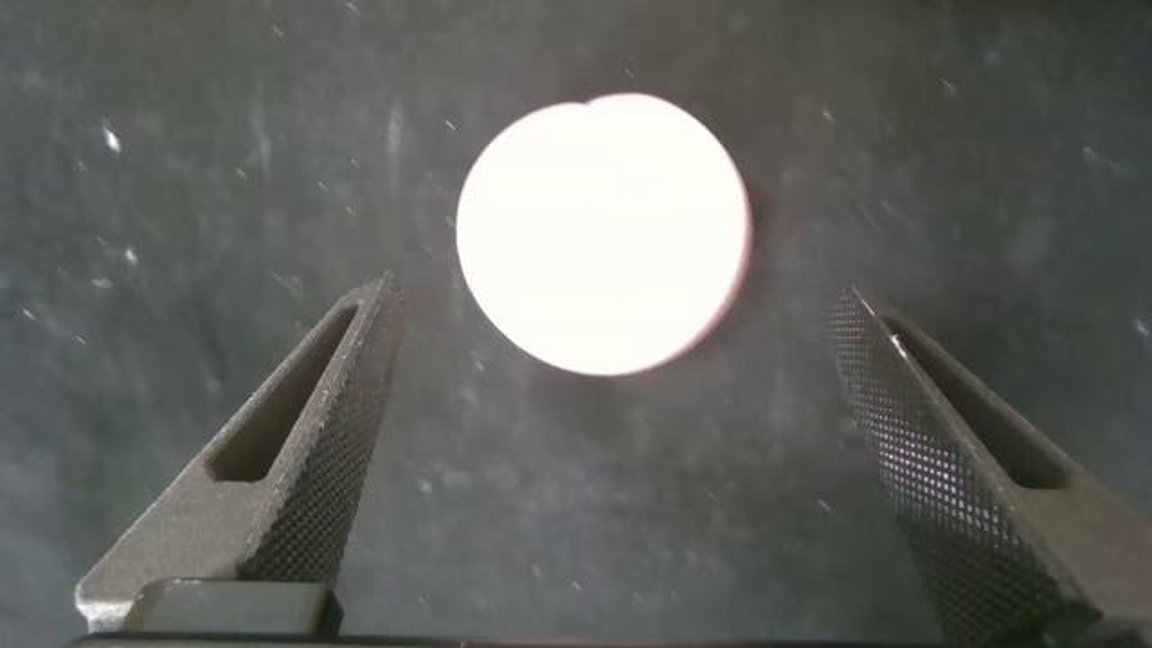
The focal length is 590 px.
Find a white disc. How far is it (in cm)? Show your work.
Location: (605, 231)
Edges: (461, 261), (747, 212)
Apparent size = sqrt((747 - 461)^2 + (261 - 212)^2) = 290 px
Real size ≈ 6.8 cm
Distance = focal length * real size / apparent size = 590 * 6.8 / 290 = 13.8 cm
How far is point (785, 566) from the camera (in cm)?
20.1
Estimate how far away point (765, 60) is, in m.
0.14
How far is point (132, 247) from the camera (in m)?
0.19
